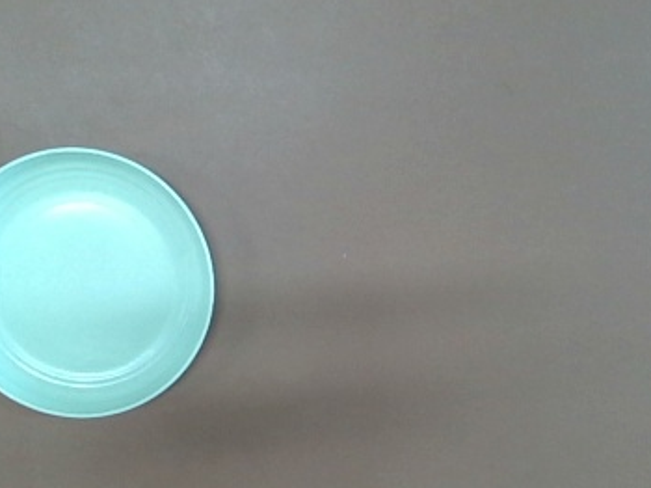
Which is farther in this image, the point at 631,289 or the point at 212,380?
the point at 631,289

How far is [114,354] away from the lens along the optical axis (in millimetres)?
533

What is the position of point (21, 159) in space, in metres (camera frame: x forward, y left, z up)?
(0.492, 0.213, 0.060)

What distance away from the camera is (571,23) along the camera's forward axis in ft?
1.842

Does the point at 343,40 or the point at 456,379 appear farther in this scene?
the point at 456,379

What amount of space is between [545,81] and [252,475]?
372 millimetres

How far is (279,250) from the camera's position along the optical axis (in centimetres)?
54.9

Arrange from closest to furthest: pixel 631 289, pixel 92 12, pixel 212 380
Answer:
1. pixel 92 12
2. pixel 212 380
3. pixel 631 289

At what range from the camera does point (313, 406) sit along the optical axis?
563mm

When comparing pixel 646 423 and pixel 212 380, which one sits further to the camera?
pixel 646 423

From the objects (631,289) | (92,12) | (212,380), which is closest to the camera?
(92,12)

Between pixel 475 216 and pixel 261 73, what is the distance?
19.2cm

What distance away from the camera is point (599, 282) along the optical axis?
1.914ft

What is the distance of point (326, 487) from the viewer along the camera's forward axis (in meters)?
0.570

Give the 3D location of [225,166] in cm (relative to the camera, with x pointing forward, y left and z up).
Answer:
(53.7, 7.4, 5.6)

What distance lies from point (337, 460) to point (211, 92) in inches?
11.84

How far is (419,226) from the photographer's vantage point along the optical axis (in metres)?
0.561

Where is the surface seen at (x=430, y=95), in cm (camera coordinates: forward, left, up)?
(55.2, -7.5, 10.6)

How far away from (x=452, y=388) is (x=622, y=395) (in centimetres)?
13.7

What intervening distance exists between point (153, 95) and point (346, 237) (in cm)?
17.6

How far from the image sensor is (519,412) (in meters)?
0.584

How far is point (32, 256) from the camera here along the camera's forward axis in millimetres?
519

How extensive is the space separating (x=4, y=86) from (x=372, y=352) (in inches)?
13.32
